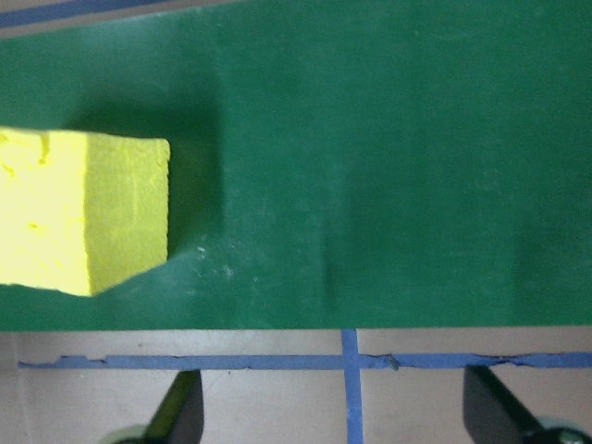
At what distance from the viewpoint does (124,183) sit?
180mm

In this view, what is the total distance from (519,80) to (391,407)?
0.210 metres

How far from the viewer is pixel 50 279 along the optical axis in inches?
6.50

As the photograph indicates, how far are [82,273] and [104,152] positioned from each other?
4.7 centimetres

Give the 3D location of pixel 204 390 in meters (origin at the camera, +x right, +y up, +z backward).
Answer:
(-0.067, -0.119, -0.301)

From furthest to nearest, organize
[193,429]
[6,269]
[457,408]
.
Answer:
[457,408] > [6,269] > [193,429]

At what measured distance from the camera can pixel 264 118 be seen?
196 mm

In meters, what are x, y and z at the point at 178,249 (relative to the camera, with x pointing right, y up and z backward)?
(-0.059, -0.014, -0.210)

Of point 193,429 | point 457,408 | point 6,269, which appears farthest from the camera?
point 457,408

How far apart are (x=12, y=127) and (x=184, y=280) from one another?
0.119m

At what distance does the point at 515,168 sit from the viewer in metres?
0.181

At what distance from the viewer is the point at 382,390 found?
0.918ft

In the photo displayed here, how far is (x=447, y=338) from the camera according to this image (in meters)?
0.268

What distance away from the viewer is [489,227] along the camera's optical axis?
0.185 meters

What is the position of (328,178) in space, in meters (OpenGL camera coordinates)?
(0.013, 0.019, -0.194)

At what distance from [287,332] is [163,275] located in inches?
4.16

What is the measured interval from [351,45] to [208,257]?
0.117 m

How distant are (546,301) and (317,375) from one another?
0.155 m

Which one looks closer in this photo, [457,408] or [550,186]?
[550,186]

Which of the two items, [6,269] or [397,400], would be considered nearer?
[6,269]

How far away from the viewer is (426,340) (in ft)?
0.888

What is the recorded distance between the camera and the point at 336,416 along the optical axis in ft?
0.944

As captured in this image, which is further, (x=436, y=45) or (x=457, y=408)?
(x=457, y=408)
